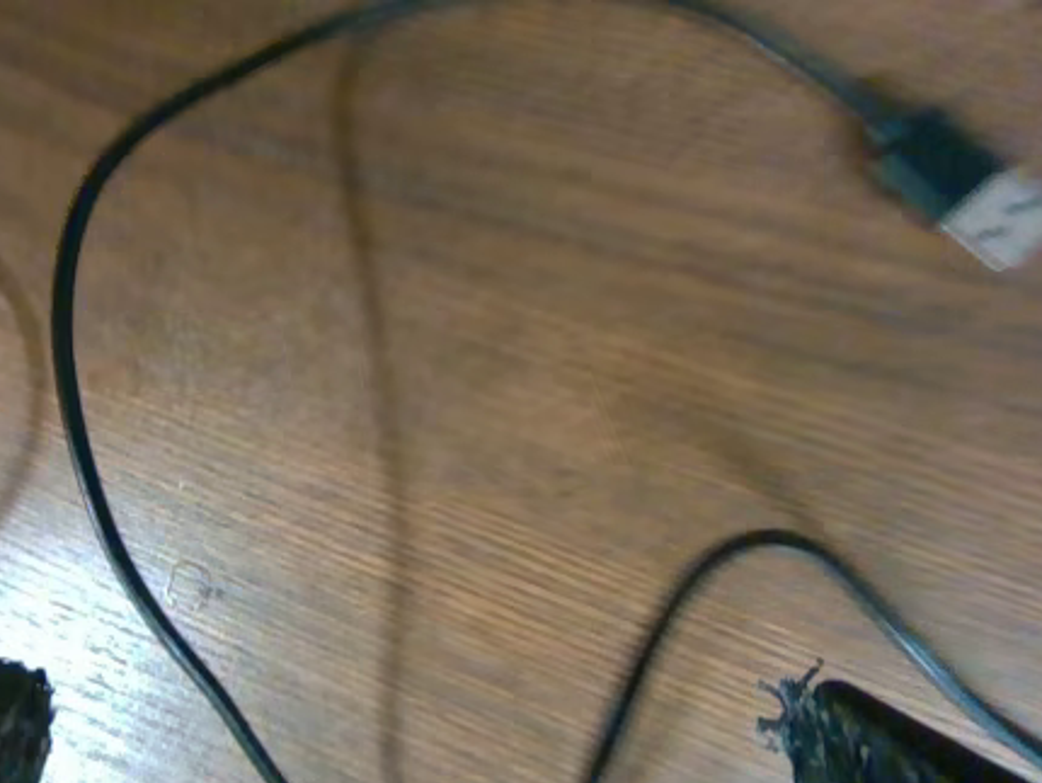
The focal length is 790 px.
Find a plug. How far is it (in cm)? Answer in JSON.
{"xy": [994, 207], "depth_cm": 14.6}
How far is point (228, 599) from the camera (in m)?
0.183
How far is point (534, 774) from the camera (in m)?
0.170
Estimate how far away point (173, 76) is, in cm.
18.0
